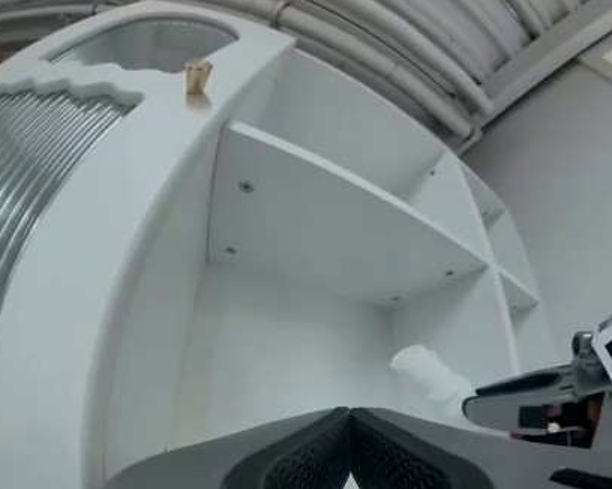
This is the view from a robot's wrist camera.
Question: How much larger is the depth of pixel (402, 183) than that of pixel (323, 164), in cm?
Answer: Around 35.3 centimetres.

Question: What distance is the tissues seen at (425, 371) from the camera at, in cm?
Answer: Around 16.7 centimetres.

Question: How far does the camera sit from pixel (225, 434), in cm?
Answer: Around 23.7 centimetres.

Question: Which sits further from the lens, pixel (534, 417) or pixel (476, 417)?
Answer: Pixel (476, 417).

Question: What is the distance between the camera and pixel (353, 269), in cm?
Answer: Around 34.5 centimetres.

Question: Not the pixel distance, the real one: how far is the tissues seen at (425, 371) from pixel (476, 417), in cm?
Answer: Around 6.7 centimetres.

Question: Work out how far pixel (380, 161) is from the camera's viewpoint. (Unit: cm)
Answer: Around 52.6 centimetres.

